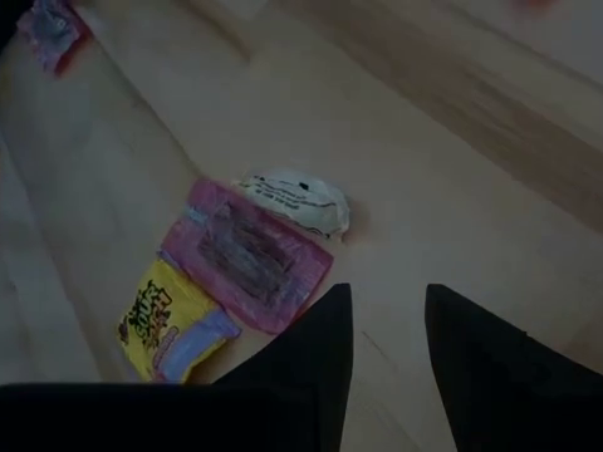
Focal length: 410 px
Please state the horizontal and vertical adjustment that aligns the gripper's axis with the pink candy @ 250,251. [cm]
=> Left 6.7 centimetres; down 3.4 centimetres
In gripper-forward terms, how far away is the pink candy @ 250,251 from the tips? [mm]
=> 110 millimetres
